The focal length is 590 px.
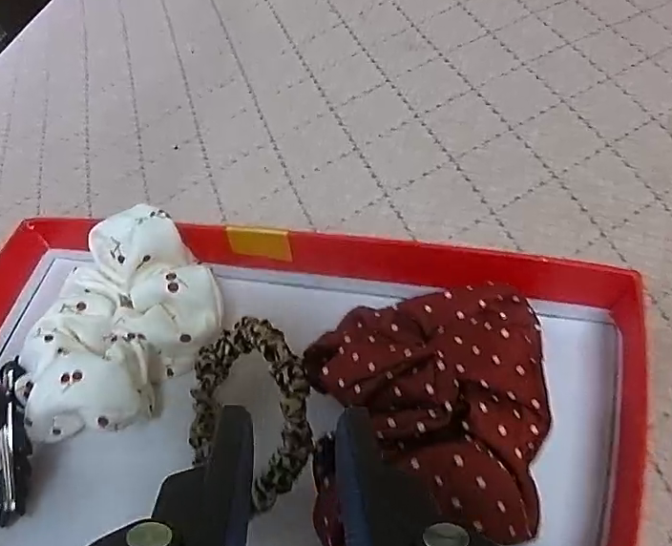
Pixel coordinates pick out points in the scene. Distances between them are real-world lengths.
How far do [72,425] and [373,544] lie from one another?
14.2 centimetres

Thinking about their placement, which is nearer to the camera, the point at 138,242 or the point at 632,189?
the point at 138,242

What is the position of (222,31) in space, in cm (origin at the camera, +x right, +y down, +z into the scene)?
(-7.4, -16.3, 36.8)

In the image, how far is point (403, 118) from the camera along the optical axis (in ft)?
0.910

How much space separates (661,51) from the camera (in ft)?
0.894

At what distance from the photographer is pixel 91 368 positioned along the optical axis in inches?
6.78

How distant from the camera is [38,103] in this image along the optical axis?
382mm

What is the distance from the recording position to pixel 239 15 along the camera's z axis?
1.230 ft

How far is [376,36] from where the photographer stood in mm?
325

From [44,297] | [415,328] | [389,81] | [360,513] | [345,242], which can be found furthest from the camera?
[389,81]

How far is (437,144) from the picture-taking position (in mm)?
262

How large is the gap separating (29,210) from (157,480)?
0.664 ft

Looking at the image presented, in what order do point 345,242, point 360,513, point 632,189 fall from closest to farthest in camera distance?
1. point 360,513
2. point 345,242
3. point 632,189

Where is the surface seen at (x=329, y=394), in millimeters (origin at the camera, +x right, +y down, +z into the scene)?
(-2, 36, 169)

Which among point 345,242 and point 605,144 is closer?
point 345,242

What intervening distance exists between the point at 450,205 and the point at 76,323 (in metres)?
0.154

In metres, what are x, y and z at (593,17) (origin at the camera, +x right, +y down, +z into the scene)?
(0.154, -0.149, 0.298)

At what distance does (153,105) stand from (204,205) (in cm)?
10.7

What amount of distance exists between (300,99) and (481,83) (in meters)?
0.096

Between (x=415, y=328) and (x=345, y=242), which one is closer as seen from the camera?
(x=415, y=328)

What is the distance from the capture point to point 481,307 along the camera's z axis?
17.7 cm

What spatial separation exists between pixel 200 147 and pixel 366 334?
0.561 ft

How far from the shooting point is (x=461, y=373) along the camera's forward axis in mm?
155
